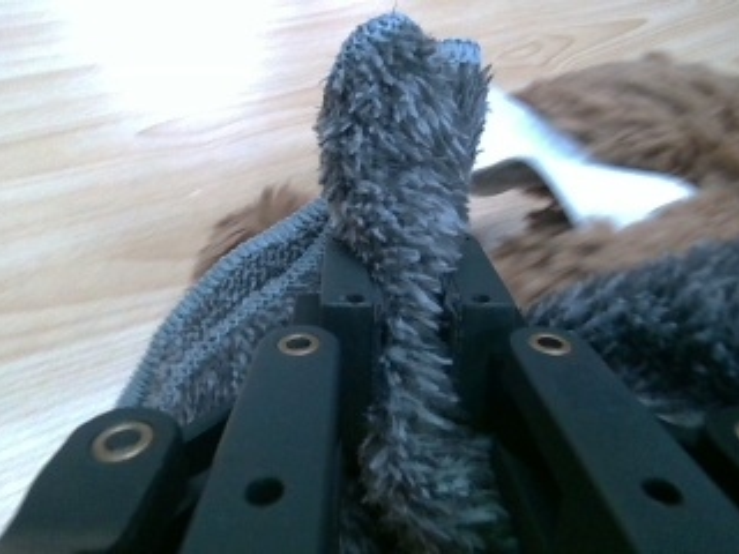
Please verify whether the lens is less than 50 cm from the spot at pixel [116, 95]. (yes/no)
Yes
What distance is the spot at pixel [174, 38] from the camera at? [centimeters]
Approx. 24 cm
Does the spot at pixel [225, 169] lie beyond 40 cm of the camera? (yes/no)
No
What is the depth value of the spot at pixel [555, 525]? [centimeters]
Approx. 6 cm
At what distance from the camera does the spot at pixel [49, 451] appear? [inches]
Approx. 6 in
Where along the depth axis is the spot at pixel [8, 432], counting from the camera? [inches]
Approx. 6 in
